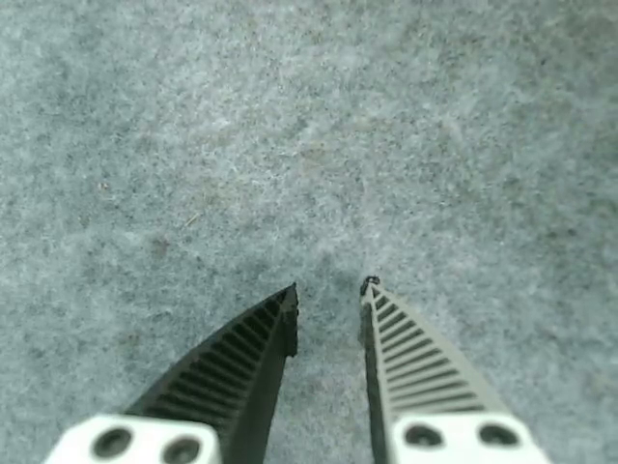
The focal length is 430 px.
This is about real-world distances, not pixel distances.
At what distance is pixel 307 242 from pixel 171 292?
4.5 centimetres

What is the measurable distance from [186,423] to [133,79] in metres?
0.11

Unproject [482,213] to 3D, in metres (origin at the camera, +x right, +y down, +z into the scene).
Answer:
(0.050, -0.005, 0.126)

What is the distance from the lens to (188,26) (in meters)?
0.14

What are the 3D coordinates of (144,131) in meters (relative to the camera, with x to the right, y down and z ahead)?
(-0.052, -0.032, 0.140)

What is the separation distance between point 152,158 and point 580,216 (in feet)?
0.42

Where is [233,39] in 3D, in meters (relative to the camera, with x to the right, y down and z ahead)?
(-0.024, -0.061, 0.139)

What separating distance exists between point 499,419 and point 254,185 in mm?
92

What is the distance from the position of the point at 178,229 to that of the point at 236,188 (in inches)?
0.87

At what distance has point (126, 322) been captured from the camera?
13.5 centimetres

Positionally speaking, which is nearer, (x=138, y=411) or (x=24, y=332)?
(x=138, y=411)

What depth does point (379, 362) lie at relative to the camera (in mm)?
89

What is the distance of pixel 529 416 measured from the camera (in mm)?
120

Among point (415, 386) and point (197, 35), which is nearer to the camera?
point (415, 386)

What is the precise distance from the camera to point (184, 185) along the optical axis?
0.14 metres

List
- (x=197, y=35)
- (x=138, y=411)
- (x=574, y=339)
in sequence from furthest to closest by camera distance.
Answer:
(x=197, y=35)
(x=574, y=339)
(x=138, y=411)

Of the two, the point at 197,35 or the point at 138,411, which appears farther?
the point at 197,35

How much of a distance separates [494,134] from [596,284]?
50 millimetres

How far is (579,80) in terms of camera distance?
0.12 m

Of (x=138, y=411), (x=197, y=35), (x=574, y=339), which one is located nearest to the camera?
(x=138, y=411)

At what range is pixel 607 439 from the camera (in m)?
0.12

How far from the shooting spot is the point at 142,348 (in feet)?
0.44

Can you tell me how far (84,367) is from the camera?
5.32 inches
